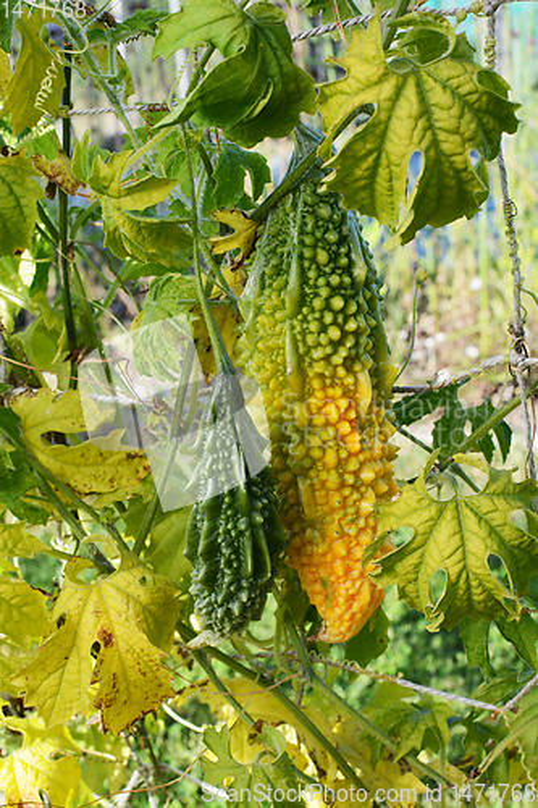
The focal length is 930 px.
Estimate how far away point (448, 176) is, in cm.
33.1
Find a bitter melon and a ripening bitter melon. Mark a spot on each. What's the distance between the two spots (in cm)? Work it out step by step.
Bitter melon: at (230, 519), depth: about 34.5 cm
Ripening bitter melon: at (323, 390), depth: about 36.3 cm
Offset in the image plane: about 6.0 cm
Depth offset = 36.3 - 34.5 = 1.8 cm
Straight-line distance = sqrt(offset in the image plane^2 + depth offset^2) = sqrt(6.0^2 + 1.8^2) = 6.3 cm
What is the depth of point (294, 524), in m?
0.372
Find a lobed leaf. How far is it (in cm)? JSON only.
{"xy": [416, 123], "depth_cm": 32.8}
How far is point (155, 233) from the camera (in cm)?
36.5
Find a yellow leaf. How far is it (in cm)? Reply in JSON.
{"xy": [120, 642], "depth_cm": 37.7}
